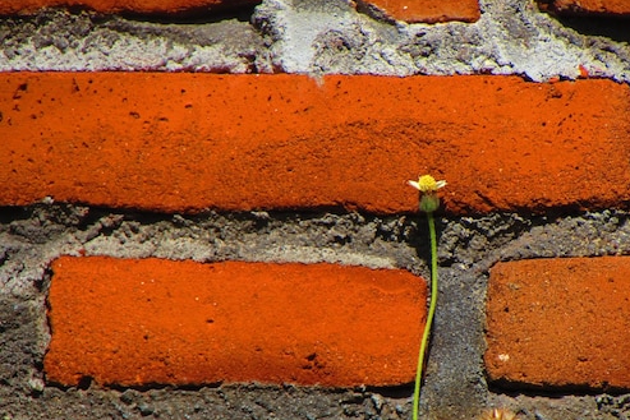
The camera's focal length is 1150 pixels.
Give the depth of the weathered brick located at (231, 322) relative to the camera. 0.408 meters
